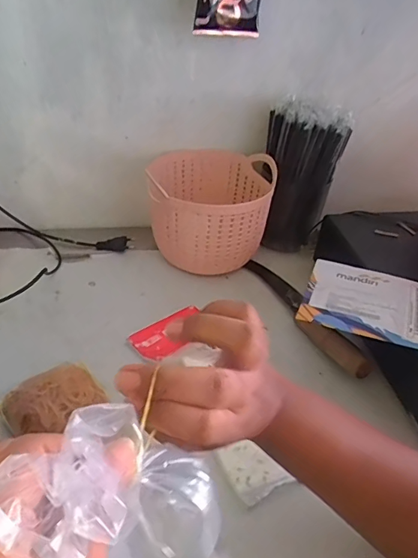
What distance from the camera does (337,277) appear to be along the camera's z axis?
53.9cm

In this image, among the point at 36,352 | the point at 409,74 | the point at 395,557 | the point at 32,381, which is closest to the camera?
the point at 395,557

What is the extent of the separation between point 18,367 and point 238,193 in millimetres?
412

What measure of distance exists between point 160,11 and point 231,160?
0.727 feet

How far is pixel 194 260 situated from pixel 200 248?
0.024 m

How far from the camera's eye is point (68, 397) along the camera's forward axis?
1.457ft

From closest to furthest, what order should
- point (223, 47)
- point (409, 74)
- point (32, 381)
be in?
point (32, 381), point (223, 47), point (409, 74)

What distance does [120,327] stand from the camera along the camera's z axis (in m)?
0.571

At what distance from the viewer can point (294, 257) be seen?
0.704 metres

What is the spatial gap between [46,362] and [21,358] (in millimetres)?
29

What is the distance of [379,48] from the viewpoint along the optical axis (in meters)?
0.649

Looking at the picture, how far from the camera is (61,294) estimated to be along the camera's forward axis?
0.610 metres

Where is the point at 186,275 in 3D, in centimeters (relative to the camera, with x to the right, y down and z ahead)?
(-3.2, -0.5, 64.7)

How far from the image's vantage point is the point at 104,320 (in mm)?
582

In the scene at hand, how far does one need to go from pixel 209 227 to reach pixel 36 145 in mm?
290

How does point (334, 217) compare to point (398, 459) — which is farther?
point (334, 217)

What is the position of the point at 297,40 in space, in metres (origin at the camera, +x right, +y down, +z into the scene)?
(0.126, -0.337, 0.642)

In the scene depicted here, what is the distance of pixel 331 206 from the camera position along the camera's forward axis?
100.8cm

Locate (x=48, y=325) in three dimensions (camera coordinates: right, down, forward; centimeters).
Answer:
(-20.2, 5.8, 57.3)

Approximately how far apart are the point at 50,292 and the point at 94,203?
0.193 metres

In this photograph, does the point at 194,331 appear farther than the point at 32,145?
No

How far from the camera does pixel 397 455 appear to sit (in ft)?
1.116

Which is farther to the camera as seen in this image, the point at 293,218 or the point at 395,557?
the point at 293,218
